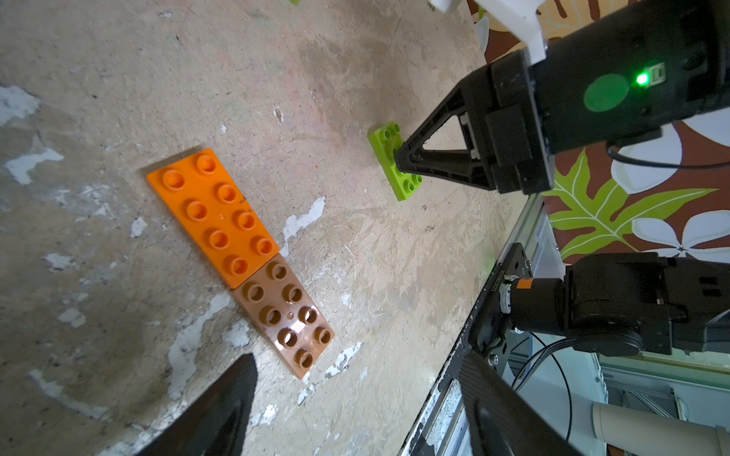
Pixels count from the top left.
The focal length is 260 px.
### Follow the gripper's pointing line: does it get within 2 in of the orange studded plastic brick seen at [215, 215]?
No.

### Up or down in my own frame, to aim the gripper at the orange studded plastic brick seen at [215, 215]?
up

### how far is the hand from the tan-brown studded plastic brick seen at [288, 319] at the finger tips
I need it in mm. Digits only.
67

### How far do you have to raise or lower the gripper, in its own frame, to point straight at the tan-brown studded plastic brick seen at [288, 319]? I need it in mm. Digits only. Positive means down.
24

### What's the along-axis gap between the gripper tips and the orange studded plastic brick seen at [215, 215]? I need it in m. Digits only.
0.056

